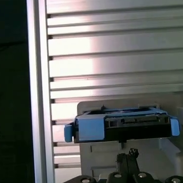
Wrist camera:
Q1. distance from the disk at pixel (125, 125) to the table at pixel (154, 39)? In centimetres, please. Reply in plain English.
A1. It comes to 20.9 centimetres.

Q2. the depth at the point at (9, 72)? In centimetres, please. Reply in plain English.
A2. Roughly 122.9 centimetres from the viewpoint.

Q3. Estimate how far from the lens the disk at pixel (125, 125) is. In centimetres, please. Reply in plain English.
A3. The camera is 19.9 centimetres from the disk at pixel (125, 125).

Q4. please estimate depth for the point at (2, 121)
In centimetres, please. Reply in plain English.
A4. Depth: 123.2 centimetres.

Q5. Which is at less depth: the point at (2, 9) or the table at pixel (154, 39)? Reply in plain English.
A5. It's the table at pixel (154, 39).

Q6. how far the point at (64, 50) from the point at (2, 9)
In centimetres, please. Reply in plain English.
A6. ~112.7 centimetres

Q7. Say the depth of the point at (56, 165). In centimetres, please. Reply in plain English.
A7. Approximately 37.1 centimetres.

Q8. the depth at the point at (32, 162)? In centimetres, please. Reply in plain English.
A8. 120.6 centimetres or so.

